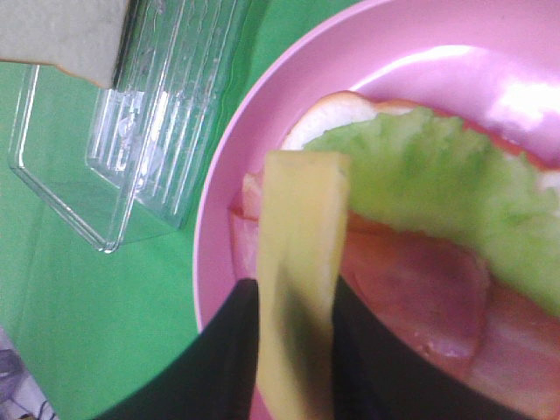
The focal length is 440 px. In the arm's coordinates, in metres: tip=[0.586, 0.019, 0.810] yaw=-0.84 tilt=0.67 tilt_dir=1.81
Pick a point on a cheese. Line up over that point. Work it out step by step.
Cheese: pixel (306, 184)
Spot straight below the gripper: (280, 307)
Offset right in the image ~ 0.009 m
Offset up in the image ~ 0.035 m
Image right, in the arm's axes = (cos(yaw), sin(yaw)) = (cos(-0.84), sin(-0.84)) = (0.667, -0.745)
Image up, in the arm's axes = (-sin(yaw), cos(yaw)) = (0.745, 0.667)
Move = offset right * image right + offset up * image up = 0.009 * (0.667, -0.745) + 0.035 * (0.745, 0.667) = (0.032, 0.017) m
Target = tip + move = (0.586, 0.019) + (0.032, 0.017) = (0.618, 0.036) m
Length of the move = sqrt(0.032**2 + 0.017**2) = 0.036 m
Lined up before the move (within 0.02 m)? 0.036 >= 0.02, so no
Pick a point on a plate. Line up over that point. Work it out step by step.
Plate: pixel (479, 60)
Spot straight below the gripper: (280, 307)
Offset right in the image ~ 0.035 m
Offset up in the image ~ 0.077 m
Image right, in the arm's axes = (cos(yaw), sin(yaw)) = (cos(-0.84), sin(-0.84)) = (0.667, -0.745)
Image up, in the arm's axes = (-sin(yaw), cos(yaw)) = (0.745, 0.667)
Move = offset right * image right + offset up * image up = 0.035 * (0.667, -0.745) + 0.077 * (0.745, 0.667) = (0.081, 0.025) m
Target = tip + move = (0.586, 0.019) + (0.081, 0.025) = (0.667, 0.044) m
Length of the move = sqrt(0.081**2 + 0.025**2) = 0.085 m
Lined up before the move (within 0.02 m)? 0.085 >= 0.02, so no
